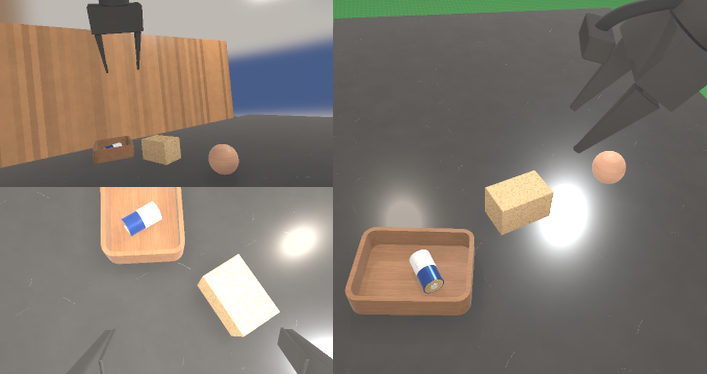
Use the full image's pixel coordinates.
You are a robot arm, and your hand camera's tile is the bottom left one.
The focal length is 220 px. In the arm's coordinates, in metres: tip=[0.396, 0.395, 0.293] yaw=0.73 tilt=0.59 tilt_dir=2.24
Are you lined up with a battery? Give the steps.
Battery: at (142, 218)
Spot straight below the gripper: (175, 333)
Offset right in the picture: about -0.056 m
Offset up in the picture: about 0.186 m
Picture right, in the arm's axes = (cos(yaw), sin(yaw)) = (cos(0.73), sin(0.73)) = (0.745, 0.667)
Picture up, in the arm's axes = (-sin(yaw), cos(yaw)) = (-0.667, 0.745)
Move = offset right * picture right + offset up * picture up = -0.056 * (0.745, 0.667) + 0.186 * (-0.667, 0.745) = (-0.166, 0.101) m
New position = tip + move = (0.396, 0.395) + (-0.166, 0.101) = (0.230, 0.496) m
Length of the move = sqrt((-0.166)^2 + 0.101^2) = 0.194 m
Lined up (within 0.02 m)? 0.194 >= 0.02, so no
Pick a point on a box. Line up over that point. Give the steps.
Box: at (237, 297)
Spot straight below the gripper: (175, 333)
Offset right in the picture: about 0.085 m
Offset up in the picture: about 0.050 m
Picture right, in the arm's axes = (cos(yaw), sin(yaw)) = (cos(0.73), sin(0.73)) = (0.745, 0.667)
Picture up, in the arm's axes = (-sin(yaw), cos(yaw)) = (-0.667, 0.745)
Move = offset right * picture right + offset up * picture up = 0.085 * (0.745, 0.667) + 0.050 * (-0.667, 0.745) = (0.030, 0.094) m
New position = tip + move = (0.396, 0.395) + (0.030, 0.094) = (0.426, 0.489) m
Length of the move = sqrt(0.030^2 + 0.094^2) = 0.099 m
Already lined up (within 0.02 m)? 0.099 >= 0.02, so no
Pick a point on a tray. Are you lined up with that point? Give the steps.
Tray: at (133, 193)
Spot straight below the gripper: (175, 333)
Offset right in the picture: about -0.078 m
Offset up in the picture: about 0.253 m
Picture right, in the arm's axes = (cos(yaw), sin(yaw)) = (cos(0.73), sin(0.73)) = (0.745, 0.667)
Picture up, in the arm's axes = (-sin(yaw), cos(yaw)) = (-0.667, 0.745)
Move = offset right * picture right + offset up * picture up = -0.078 * (0.745, 0.667) + 0.253 * (-0.667, 0.745) = (-0.227, 0.136) m
New position = tip + move = (0.396, 0.395) + (-0.227, 0.136) = (0.169, 0.531) m
Length of the move = sqrt((-0.227)^2 + 0.136^2) = 0.265 m
Lined up (within 0.02 m)? 0.265 >= 0.02, so no
